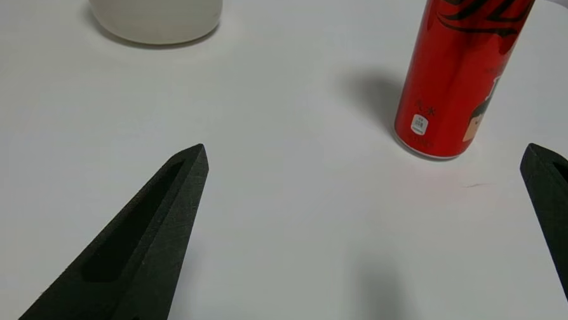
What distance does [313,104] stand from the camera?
31.4 cm

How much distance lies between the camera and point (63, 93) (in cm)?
29.7

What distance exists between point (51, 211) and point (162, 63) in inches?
6.20

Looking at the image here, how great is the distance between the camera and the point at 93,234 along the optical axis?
0.21 m

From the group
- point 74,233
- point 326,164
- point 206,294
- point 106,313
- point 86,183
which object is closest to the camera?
point 106,313

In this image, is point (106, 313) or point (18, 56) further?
point (18, 56)

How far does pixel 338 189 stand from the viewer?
0.25 metres

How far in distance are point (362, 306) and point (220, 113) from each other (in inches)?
6.59

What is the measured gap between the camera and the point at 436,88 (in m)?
0.24

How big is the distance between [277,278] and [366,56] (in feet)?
0.83

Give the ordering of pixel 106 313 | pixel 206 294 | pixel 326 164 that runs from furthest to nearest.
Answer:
pixel 326 164 → pixel 206 294 → pixel 106 313

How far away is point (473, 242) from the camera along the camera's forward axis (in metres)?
0.22

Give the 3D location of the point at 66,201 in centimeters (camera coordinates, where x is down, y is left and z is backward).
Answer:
(2.2, 11.2, -22.5)

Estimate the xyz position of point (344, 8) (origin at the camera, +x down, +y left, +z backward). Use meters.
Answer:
(-0.170, -0.070, -0.469)

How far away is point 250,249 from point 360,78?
200 mm

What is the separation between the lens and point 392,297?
19.3cm

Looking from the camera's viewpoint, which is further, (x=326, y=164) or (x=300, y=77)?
(x=300, y=77)

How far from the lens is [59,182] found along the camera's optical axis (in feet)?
0.77

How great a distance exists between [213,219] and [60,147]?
106mm

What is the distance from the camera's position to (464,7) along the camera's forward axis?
0.21 m

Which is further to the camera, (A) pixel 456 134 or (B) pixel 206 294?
(A) pixel 456 134

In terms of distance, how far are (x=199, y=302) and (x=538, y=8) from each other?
0.59 metres

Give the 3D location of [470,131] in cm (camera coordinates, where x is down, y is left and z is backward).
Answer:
(-1.9, -12.2, -26.0)
